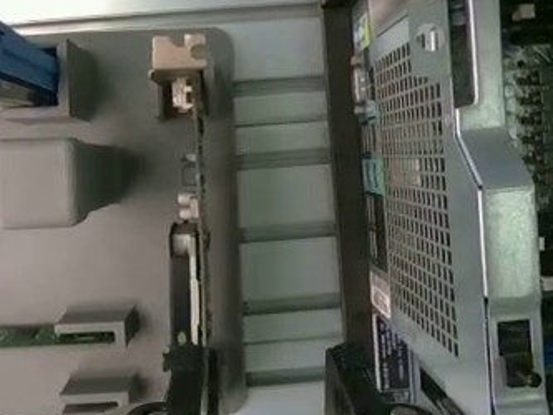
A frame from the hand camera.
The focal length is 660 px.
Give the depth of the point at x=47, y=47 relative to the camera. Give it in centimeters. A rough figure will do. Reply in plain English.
The point at x=47, y=47 sits 29 centimeters from the camera.

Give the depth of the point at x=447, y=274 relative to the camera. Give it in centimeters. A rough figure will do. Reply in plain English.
The point at x=447, y=274 sits 23 centimeters from the camera.

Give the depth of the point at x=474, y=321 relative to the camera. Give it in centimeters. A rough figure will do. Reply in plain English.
The point at x=474, y=321 sits 21 centimeters from the camera.

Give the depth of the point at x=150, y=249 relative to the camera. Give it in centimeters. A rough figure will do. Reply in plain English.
The point at x=150, y=249 sits 35 centimeters from the camera.

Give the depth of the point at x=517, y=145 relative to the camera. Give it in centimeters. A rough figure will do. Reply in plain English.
The point at x=517, y=145 sits 34 centimeters from the camera.

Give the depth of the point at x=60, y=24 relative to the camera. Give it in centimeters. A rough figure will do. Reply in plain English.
The point at x=60, y=24 sits 34 centimeters from the camera.

